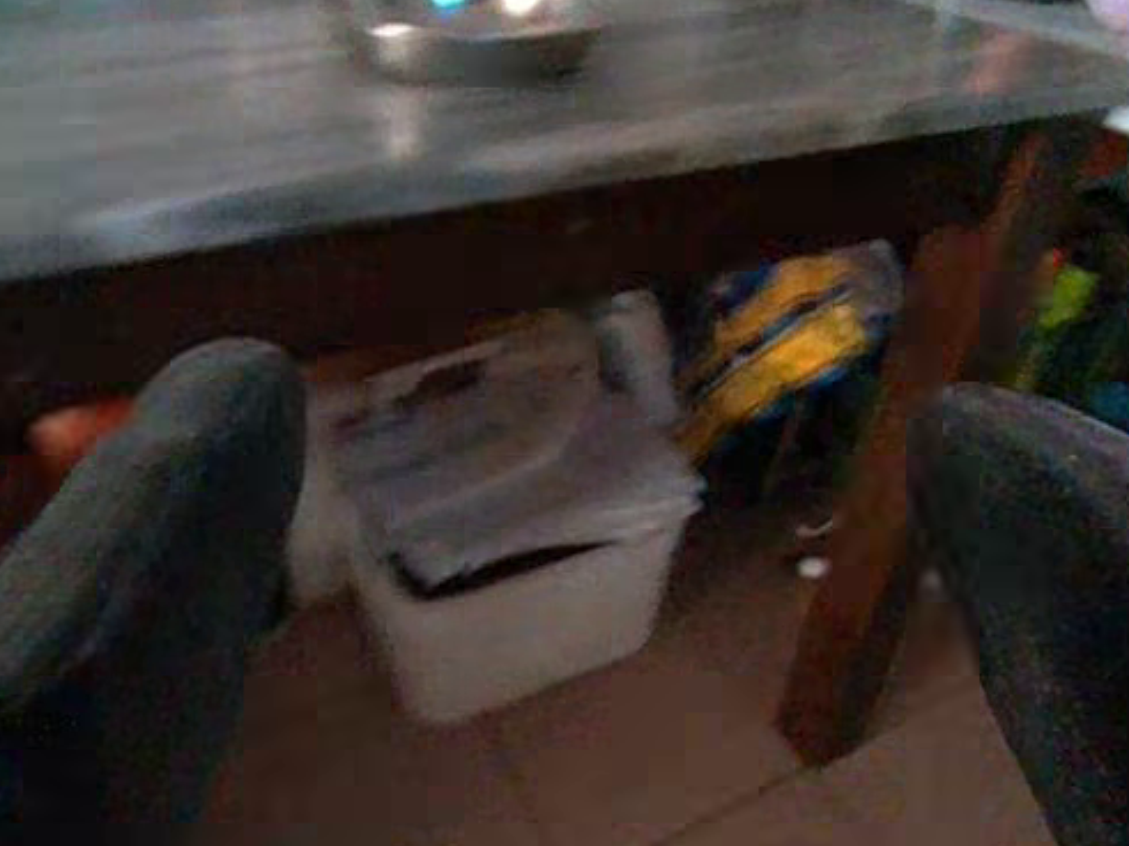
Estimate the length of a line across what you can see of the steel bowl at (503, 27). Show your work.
True size ~ 14.2 cm
Edge pixels: (334, 27), (598, 27)
Size in pixels = 598 - 334 = 264 px
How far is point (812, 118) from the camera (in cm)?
45.7
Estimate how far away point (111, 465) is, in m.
0.072
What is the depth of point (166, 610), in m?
0.067
